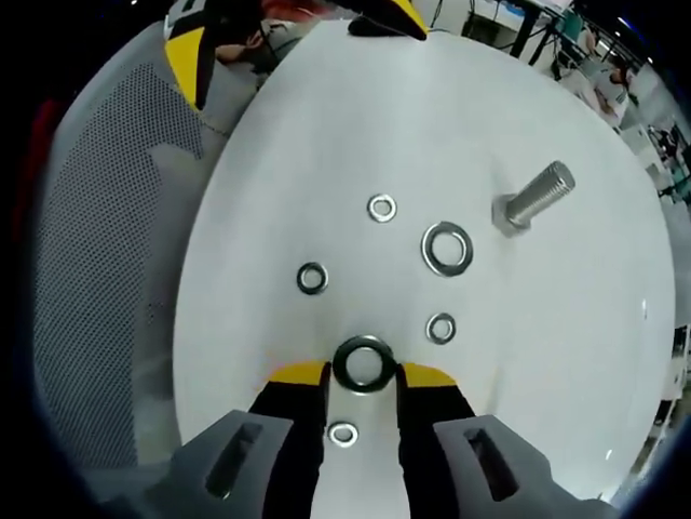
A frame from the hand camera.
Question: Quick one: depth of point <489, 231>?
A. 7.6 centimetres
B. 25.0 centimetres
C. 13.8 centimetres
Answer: C

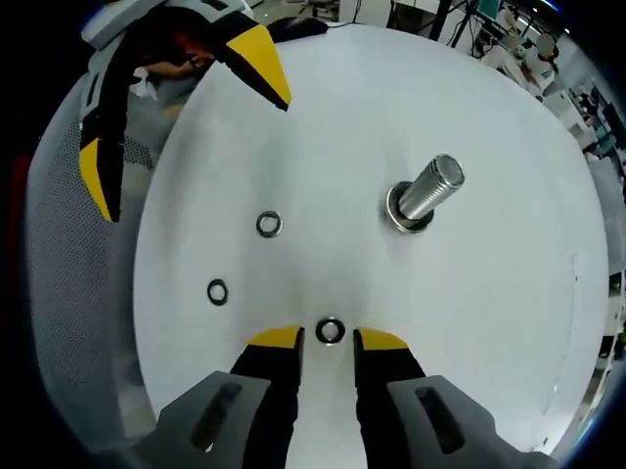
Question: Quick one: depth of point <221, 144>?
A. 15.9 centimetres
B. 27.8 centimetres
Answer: A

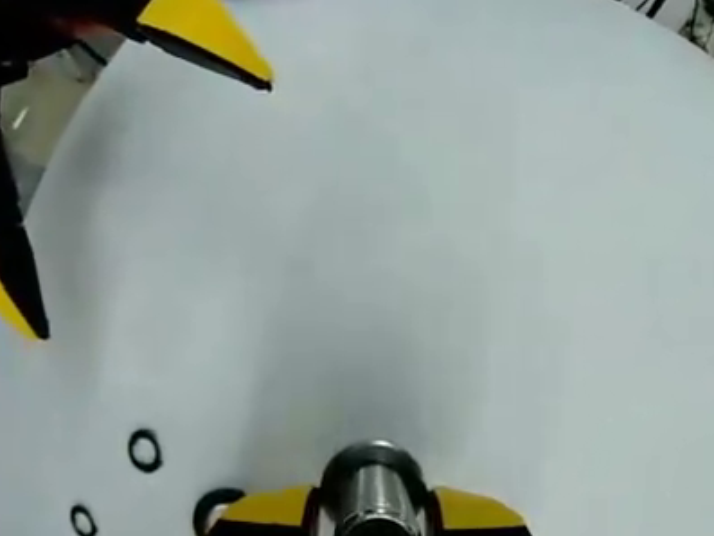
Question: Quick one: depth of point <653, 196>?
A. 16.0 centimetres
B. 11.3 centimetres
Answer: A

